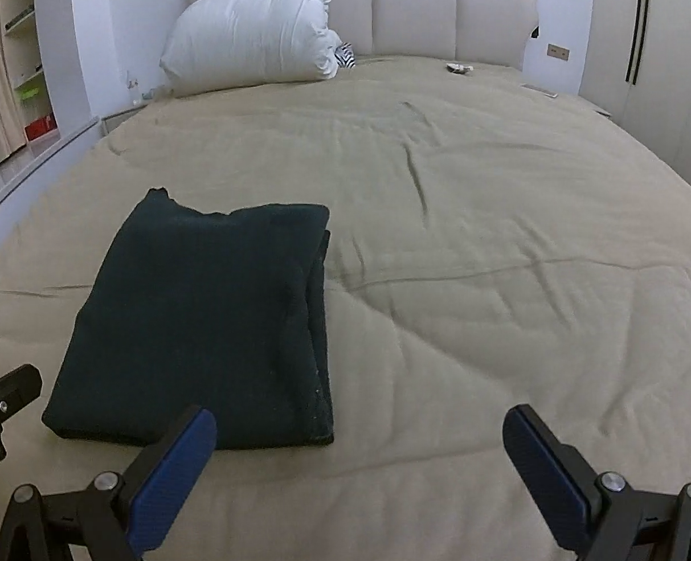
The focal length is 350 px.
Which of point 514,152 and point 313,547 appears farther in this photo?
point 514,152

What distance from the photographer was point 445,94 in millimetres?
938

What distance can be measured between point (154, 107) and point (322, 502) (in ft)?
4.35

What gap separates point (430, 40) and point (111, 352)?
2044 millimetres

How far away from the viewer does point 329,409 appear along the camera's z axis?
21.3 centimetres

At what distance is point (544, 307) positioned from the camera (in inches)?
12.47

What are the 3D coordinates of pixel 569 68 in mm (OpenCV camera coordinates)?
(1518, -1518, 1755)

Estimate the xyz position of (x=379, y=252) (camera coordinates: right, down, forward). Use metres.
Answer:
(0.037, -0.031, 0.382)

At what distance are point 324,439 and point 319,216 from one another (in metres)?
0.23

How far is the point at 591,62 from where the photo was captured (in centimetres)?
162.4

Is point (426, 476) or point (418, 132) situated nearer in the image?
point (426, 476)

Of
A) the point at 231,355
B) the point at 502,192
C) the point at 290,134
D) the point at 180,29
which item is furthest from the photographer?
the point at 180,29

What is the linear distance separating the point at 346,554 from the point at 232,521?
77 millimetres

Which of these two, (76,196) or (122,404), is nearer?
(122,404)

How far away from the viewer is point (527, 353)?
0.28 metres

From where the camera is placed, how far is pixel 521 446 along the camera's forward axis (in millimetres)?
88

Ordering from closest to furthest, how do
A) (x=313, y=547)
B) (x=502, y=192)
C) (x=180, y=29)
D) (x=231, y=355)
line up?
(x=313, y=547) → (x=231, y=355) → (x=502, y=192) → (x=180, y=29)

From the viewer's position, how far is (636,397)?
0.23 m

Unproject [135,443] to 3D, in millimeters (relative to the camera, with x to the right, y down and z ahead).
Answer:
(-163, 121, 214)

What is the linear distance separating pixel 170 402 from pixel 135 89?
6.499 ft

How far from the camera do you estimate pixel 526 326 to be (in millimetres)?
299

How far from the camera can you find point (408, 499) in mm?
193

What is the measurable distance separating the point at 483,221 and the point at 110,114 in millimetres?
1990
